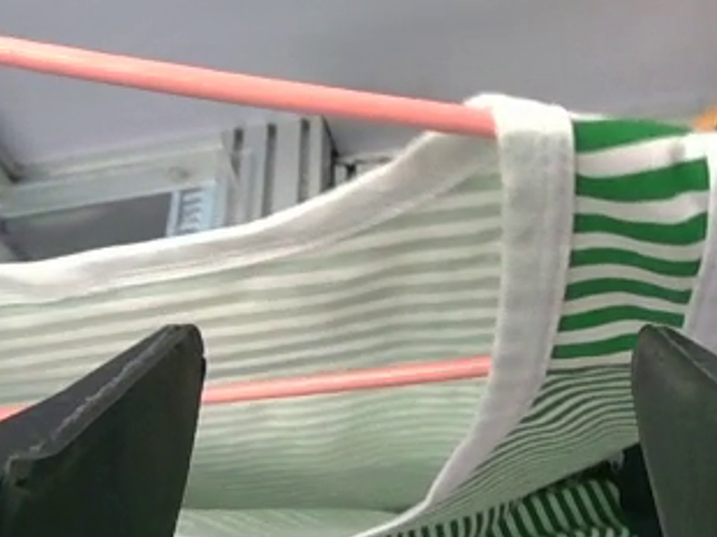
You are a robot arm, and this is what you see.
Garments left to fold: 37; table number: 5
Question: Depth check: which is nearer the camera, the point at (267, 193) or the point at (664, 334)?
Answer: The point at (664, 334).

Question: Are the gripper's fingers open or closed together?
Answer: Open, spread apart

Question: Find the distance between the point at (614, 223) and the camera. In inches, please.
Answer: 6.0in.

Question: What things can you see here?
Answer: Striped fabric, pink rods or cords, dark gripper fingers, a pale background structure

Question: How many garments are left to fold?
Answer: 37 garments

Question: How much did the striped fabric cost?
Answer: I can't tell the fabric's price from a photo.

